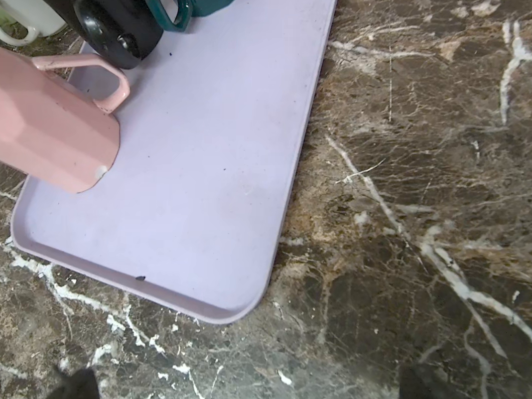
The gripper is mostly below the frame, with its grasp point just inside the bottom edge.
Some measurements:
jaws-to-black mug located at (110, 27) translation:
Left: 0.11 metres / up: 0.08 metres / forward: 0.24 metres.
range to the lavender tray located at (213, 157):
0.27 metres.
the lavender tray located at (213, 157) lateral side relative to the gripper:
Left.
